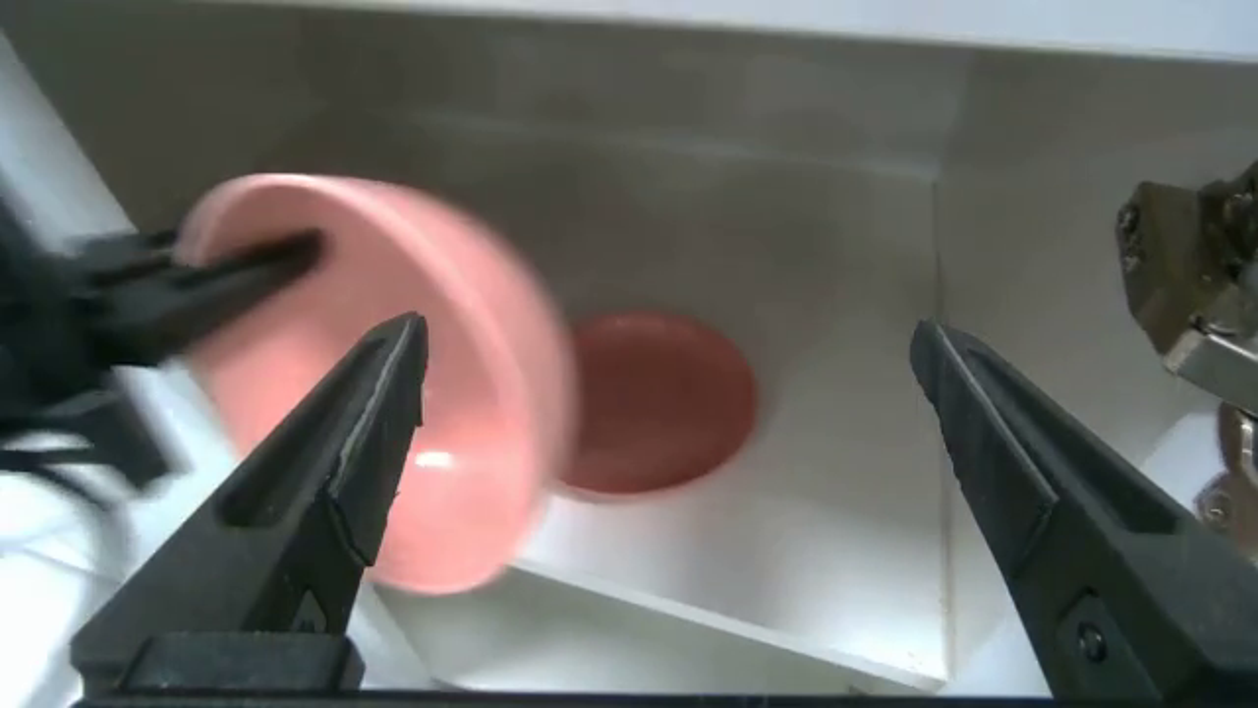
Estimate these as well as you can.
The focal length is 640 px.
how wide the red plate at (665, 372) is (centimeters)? 11.7
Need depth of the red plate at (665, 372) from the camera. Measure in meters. 0.451
